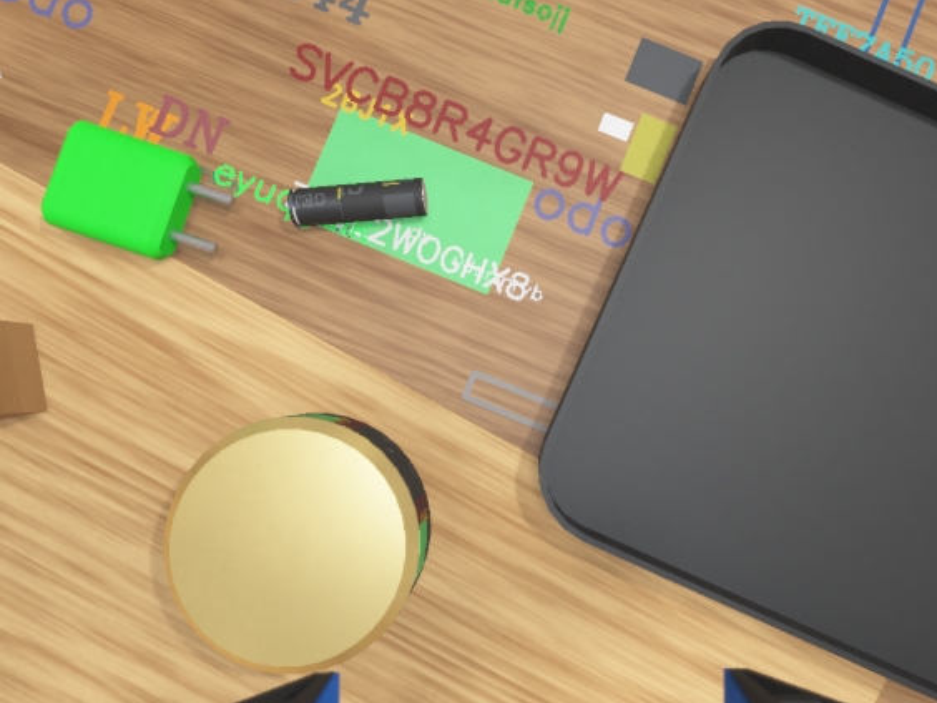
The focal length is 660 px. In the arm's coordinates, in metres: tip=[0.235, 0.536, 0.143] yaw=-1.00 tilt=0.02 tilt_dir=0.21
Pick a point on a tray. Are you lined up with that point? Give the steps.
Tray: pixel (841, 376)
Spot straight below the gripper: (527, 515)
Offset right in the image ≈ 0.120 m
Offset up in the image ≈ 0.052 m
Image right, in the arm's axes = (cos(yaw), sin(yaw)) = (cos(-1.00), sin(-1.00)) = (0.540, -0.841)
Image up, in the arm's axes = (-sin(yaw), cos(yaw)) = (0.841, 0.540)
Move = offset right * image right + offset up * image up = 0.120 * (0.540, -0.841) + 0.052 * (0.841, 0.540) = (0.109, -0.073) m
Target = tip + move = (0.235, 0.536) + (0.109, -0.073) = (0.344, 0.463) m
Distance to move = sqrt(0.109^2 + (-0.073)^2) = 0.131 m
Lined up (within 0.02 m)? 0.131 >= 0.02, so no
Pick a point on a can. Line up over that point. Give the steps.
Can: pixel (296, 540)
Spot straight below the gripper: (527, 515)
Offset right in the image ≈ -0.076 m
Offset up in the image ≈ -0.001 m
Image right, in the arm's axes = (cos(yaw), sin(yaw)) = (cos(-1.00), sin(-1.00)) = (0.540, -0.841)
Image up, in the arm's axes = (-sin(yaw), cos(yaw)) = (0.841, 0.540)
Move = offset right * image right + offset up * image up = -0.076 * (0.540, -0.841) + (-0.001) * (0.841, 0.540) = (-0.042, 0.063) m
Target = tip + move = (0.235, 0.536) + (-0.042, 0.063) = (0.193, 0.599) m
Distance to move = sqrt((-0.042)^2 + 0.063^2) = 0.076 m
Lined up before the move (within 0.02 m)? 0.076 >= 0.02, so no
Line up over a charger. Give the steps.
Charger: pixel (127, 191)
Spot straight below the gripper: (527, 515)
Offset right in the image ≈ -0.144 m
Offset up in the image ≈ 0.120 m
Image right, in the arm's axes = (cos(yaw), sin(yaw)) = (cos(-1.00), sin(-1.00)) = (0.540, -0.841)
Image up, in the arm's axes = (-sin(yaw), cos(yaw)) = (0.841, 0.540)
Move = offset right * image right + offset up * image up = -0.144 * (0.540, -0.841) + 0.120 * (0.841, 0.540) = (0.023, 0.186) m
Target = tip + move = (0.235, 0.536) + (0.023, 0.186) = (0.258, 0.722) m
Distance to move = sqrt(0.023^2 + 0.186^2) = 0.187 m
Lined up before the move (within 0.02 m)? 0.187 >= 0.02, so no
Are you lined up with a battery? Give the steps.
Battery: pixel (358, 201)
Spot straight below the gripper: (527, 515)
Offset right in the image ≈ -0.062 m
Offset up in the image ≈ 0.117 m
Image right, in the arm's axes = (cos(yaw), sin(yaw)) = (cos(-1.00), sin(-1.00)) = (0.540, -0.841)
Image up, in the arm's axes = (-sin(yaw), cos(yaw)) = (0.841, 0.540)
Move = offset right * image right + offset up * image up = -0.062 * (0.540, -0.841) + 0.117 * (0.841, 0.540) = (0.065, 0.115) m
Target = tip + move = (0.235, 0.536) + (0.065, 0.115) = (0.300, 0.651) m
Distance to move = sqrt(0.065^2 + 0.115^2) = 0.132 m
Lined up (within 0.02 m)? 0.132 >= 0.02, so no
